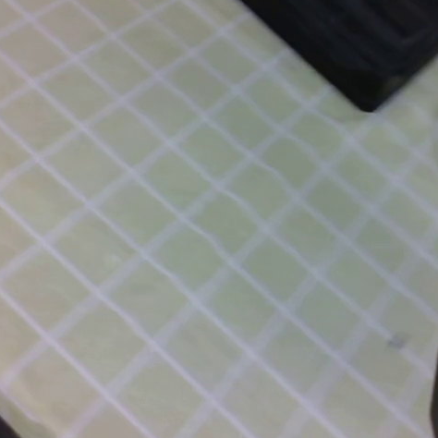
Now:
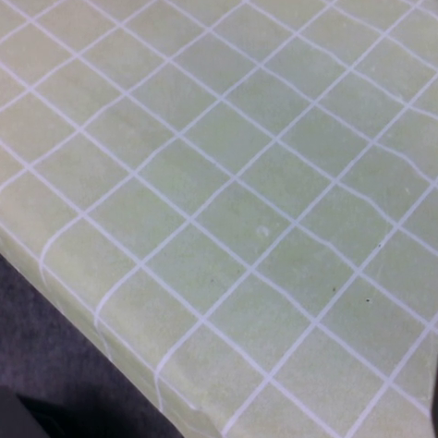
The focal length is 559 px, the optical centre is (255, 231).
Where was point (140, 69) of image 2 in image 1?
[3, 88]
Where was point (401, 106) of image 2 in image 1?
[245, 156]
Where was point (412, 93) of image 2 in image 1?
[255, 146]
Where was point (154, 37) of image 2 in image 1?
[20, 57]
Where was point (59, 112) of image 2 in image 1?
out of view
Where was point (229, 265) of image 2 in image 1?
[77, 289]
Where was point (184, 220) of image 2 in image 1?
[36, 242]
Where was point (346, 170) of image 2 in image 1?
[193, 208]
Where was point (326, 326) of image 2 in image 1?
[162, 348]
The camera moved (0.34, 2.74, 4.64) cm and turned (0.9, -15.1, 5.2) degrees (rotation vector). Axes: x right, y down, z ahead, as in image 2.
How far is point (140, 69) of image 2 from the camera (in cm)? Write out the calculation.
Match in image 1: (3, 88)
Lens distortion: small
Without the rotation = (3, 88) rotated by (-0.9, 15.1, -5.2) degrees = (155, 123)
Disparity in y = 123 - 69 = 54 px
Pixels from centre = 123 - 231 = -108 px
Depth = (focal length * move down - pixels from centre * move ahead) / disparity = (559 * 2.74 - (-108) * 4.64) / 54 = (1531.66 - (-501.12)) / 54 = 2032.78 / 54 = 37.6 cm
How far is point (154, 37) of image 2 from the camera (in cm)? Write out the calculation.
Match in image 1: (20, 57)
Lens distortion: small
Without the rotation = (20, 57) rotated by (-0.9, 15.1, -5.2) degrees = (167, 93)
Disparity in y = 93 - 37 = 56 px
Pixels from centre = 93 - 231 = -138 px
Depth = (focal length * move down - pixels from centre * move ahead) / disparity = (559 * 2.74 - (-138) * 4.64) / 56 = (1531.66 - (-640.32)) / 56 = 2171.98 / 56 = 38.8 cm
